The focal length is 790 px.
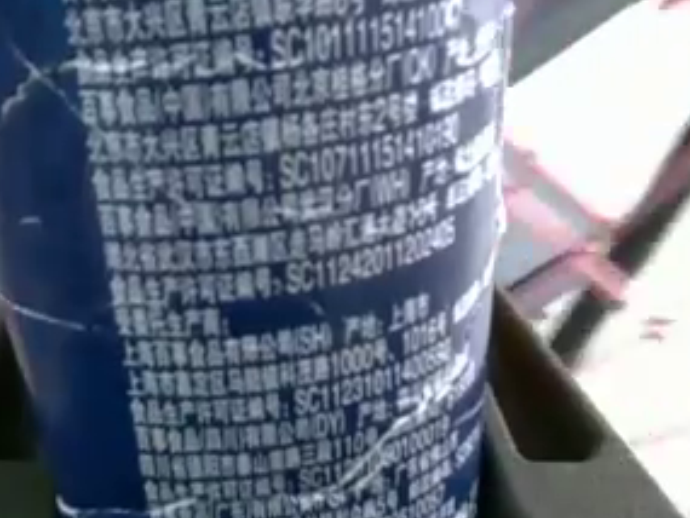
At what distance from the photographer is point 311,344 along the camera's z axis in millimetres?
62

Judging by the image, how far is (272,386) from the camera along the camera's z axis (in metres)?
0.06

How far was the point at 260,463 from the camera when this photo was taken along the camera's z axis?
0.215 feet

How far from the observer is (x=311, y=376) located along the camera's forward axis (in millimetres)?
63

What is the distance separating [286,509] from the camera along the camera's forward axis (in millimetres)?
68

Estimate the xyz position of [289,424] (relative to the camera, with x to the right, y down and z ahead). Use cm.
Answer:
(-0.5, 1.3, 6.5)

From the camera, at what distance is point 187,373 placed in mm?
61

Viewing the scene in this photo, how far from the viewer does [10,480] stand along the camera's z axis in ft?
0.24

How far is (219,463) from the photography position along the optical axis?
0.214ft

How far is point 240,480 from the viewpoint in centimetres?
6.6
